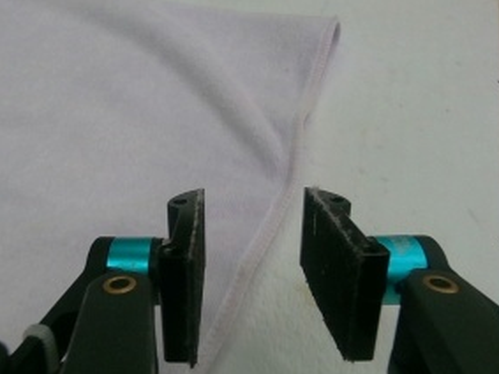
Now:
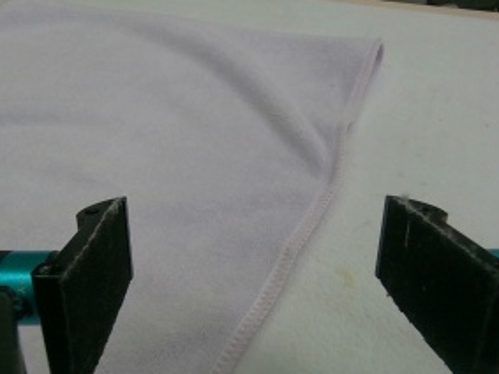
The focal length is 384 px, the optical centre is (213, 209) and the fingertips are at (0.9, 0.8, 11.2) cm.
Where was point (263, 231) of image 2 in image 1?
[216, 248]
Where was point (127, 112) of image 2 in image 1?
[61, 109]
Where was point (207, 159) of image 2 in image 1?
[152, 164]
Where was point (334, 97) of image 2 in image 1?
[290, 85]
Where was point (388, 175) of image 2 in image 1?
[349, 172]
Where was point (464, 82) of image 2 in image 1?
[423, 61]
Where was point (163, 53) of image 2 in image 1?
[101, 37]
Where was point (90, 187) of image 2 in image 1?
[19, 204]
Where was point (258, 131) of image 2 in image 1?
[208, 128]
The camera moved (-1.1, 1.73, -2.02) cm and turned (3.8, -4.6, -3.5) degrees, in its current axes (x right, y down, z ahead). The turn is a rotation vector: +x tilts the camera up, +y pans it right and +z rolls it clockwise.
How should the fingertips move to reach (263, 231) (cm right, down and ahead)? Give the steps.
In image 1: (216, 248)
Lens distortion: small
With the camera's turn undone = (216, 248) rotated by (-3.8, 4.6, 3.5) degrees = (244, 275)
Parallax in y = 275 - 231 = 44 px
Pixels from centre = 275 - 209 = 66 px
Depth = (focal length · move down - pixels from centre · move ahead) / parallax = (384 · 1.73 - 66 · (-2.02)) / 44 = (664.32 - (-133.32)) / 44 = 797.64 / 44 = 18.1 cm
Right of the camera = (x - centre x) · depth / focal length = (263 - 213) · 18.1 / 384 = 2.4 cm
Down from the camera = (y - centre y) · depth / focal length = (231 - 209) · 18.1 / 384 = 1.0 cm
Offset = (right, down, depth) - fingertips = (2.4, 1.0, 18.1) - (0.9, 0.8, 11.2) = (1.5, 0.2, 6.9) cm
If I closed now, would that point be between the fingertips? no
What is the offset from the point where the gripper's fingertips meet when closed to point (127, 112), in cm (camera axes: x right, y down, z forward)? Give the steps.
In image 1: (61, 109)
Lens distortion: small
With the camera's turn undone = (61, 109) rotated by (-3.8, 4.6, 3.5) degrees = (103, 130)
Parallax in x = 103 - 127 = -24 px
Pixels from centre = 103 - 213 = -110 px
Depth = (focal length · move right - pixels from centre · move ahead) / parallax = (384 · (-1.1) - (-110) · (-2.02)) / (-24) = (-422.4 - 222.2) / (-24) = -644.6 / (-24) = 26.9 cm
Right of the camera = (x - centre x) · depth / focal length = (127 - 213) · 26.9 / 384 = -6.0 cm
Down from the camera = (y - centre y) · depth / focal length = (112 - 209) · 26.9 / 384 = -6.8 cm
Offset = (right, down, depth) - fingertips = (-6.0, -6.8, 26.9) - (0.9, 0.8, 11.2) = (-6.9, -7.6, 15.7) cm
If I closed now, would that point be between the fingertips? no
